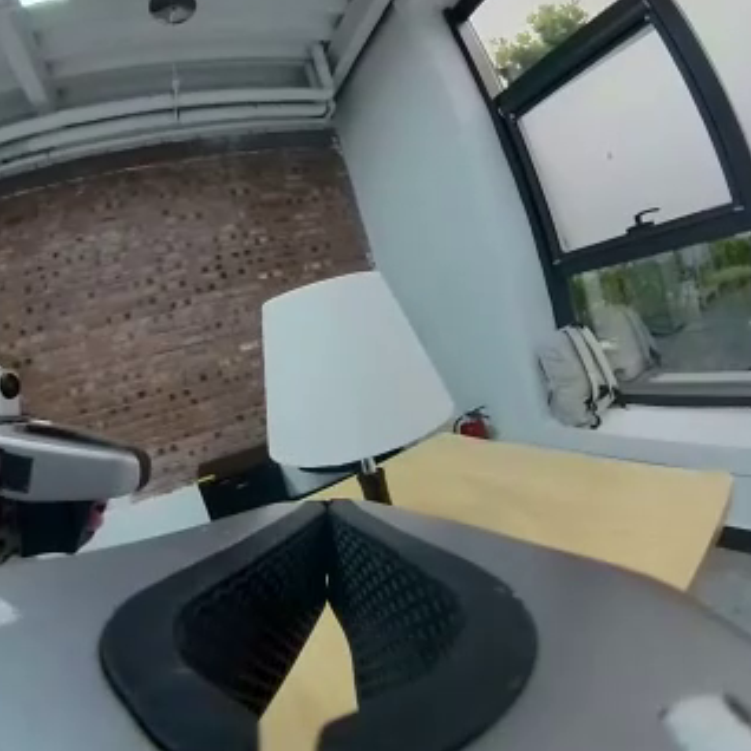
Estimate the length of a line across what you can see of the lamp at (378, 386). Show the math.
Actual size ≈ 17.7 cm
Edges: (267, 393), (442, 383)
Apparent size = √((442 − 267)² + (393 − 383)²) = 175 px
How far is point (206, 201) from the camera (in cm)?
216.6
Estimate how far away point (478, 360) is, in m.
1.75
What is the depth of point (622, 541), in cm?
29.2
